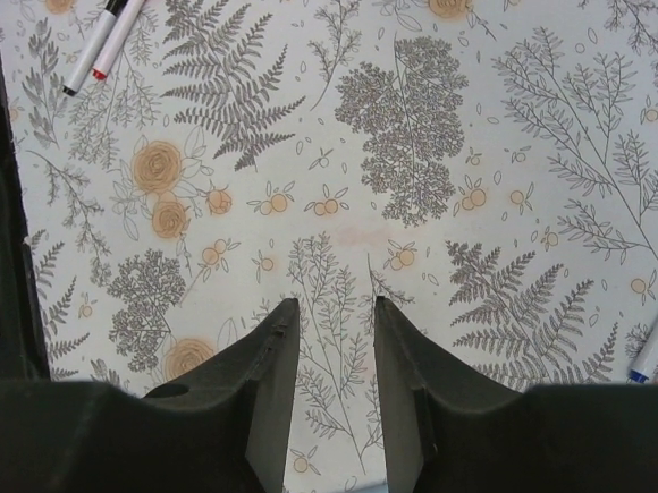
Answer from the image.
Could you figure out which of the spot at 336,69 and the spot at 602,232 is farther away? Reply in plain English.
The spot at 336,69 is the more distant one.
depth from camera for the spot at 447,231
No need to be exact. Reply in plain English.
Estimated at 28 centimeters.
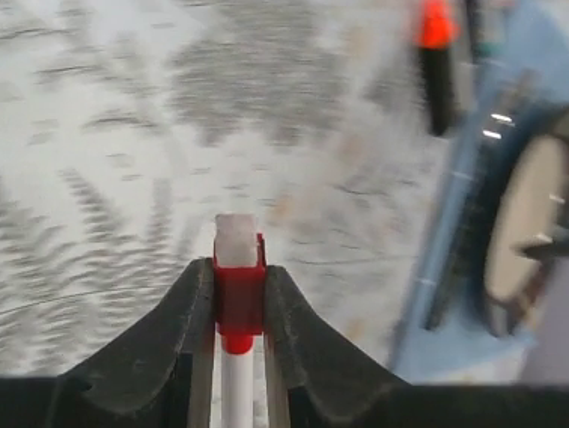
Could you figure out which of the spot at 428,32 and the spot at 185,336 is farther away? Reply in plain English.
The spot at 428,32 is the more distant one.
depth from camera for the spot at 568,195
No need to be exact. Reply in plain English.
Estimated at 62 centimeters.
